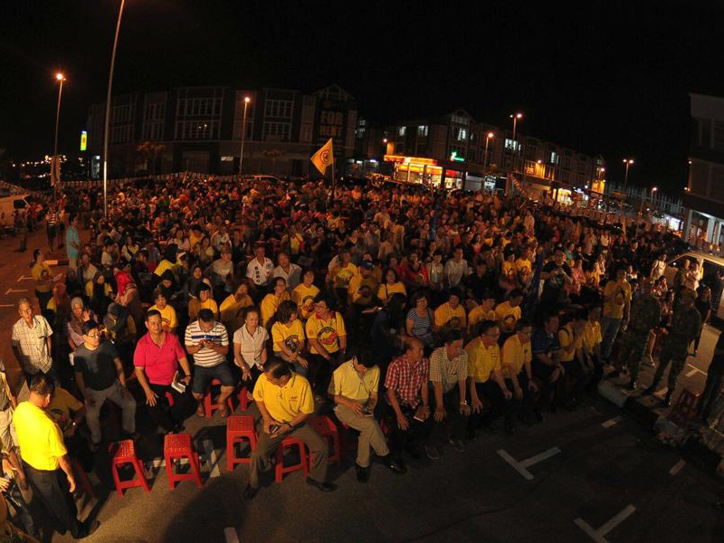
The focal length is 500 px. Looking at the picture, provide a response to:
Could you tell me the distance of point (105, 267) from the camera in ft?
33.0

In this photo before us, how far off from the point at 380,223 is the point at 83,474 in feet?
37.5

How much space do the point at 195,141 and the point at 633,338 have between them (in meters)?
52.3

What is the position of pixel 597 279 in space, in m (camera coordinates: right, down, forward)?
(6.07, 0.20, 12.98)

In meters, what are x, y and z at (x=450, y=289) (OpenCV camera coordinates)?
(1.89, 0.38, 10.73)

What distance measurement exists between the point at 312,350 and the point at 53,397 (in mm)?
3330

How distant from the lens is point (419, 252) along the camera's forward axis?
12.0 meters

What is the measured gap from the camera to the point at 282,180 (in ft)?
122

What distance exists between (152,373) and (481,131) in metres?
58.9

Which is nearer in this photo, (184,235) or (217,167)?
(184,235)

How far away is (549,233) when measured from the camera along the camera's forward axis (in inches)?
702

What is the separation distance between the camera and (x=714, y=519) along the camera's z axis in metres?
6.07

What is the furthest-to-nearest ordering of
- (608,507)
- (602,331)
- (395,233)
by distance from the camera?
(395,233) → (602,331) → (608,507)

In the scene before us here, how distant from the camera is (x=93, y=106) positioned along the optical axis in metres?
68.4

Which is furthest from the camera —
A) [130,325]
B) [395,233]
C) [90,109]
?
[90,109]

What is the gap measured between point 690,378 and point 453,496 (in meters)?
7.22

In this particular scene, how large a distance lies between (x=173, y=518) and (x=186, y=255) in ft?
19.2

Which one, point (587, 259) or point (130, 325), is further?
point (587, 259)

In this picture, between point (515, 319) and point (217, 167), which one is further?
point (217, 167)

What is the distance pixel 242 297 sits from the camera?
8.25 metres

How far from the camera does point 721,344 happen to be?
8.07 metres

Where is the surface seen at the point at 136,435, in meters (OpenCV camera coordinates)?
(-2.93, 2.13, 6.47)

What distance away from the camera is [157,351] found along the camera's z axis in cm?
641
